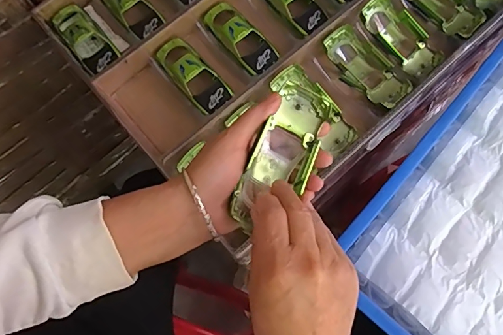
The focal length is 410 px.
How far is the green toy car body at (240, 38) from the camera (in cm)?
56.9
